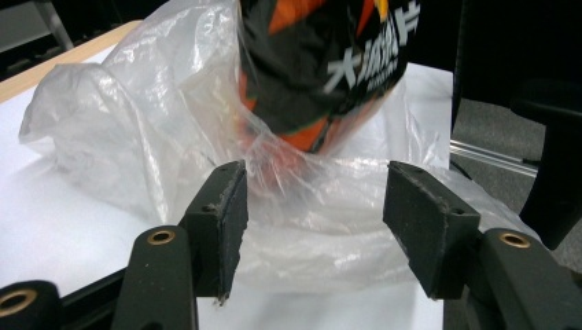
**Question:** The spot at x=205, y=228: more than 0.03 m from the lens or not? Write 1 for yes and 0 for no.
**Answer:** 1

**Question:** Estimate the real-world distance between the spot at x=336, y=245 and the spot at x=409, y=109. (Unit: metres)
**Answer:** Straight line: 0.218 m.

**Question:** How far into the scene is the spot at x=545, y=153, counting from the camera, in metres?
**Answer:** Somewhere near 0.372 m.

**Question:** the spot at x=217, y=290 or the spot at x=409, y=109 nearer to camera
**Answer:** That would be the spot at x=217, y=290.

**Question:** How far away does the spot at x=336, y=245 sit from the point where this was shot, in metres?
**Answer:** Looks like 0.241 m.

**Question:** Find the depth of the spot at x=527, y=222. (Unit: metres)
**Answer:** 0.437 m from the camera.

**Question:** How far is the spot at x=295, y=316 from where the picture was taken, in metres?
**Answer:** It's roughly 0.206 m from the lens.

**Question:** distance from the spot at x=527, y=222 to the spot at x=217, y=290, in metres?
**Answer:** About 0.518 m, straight-line.

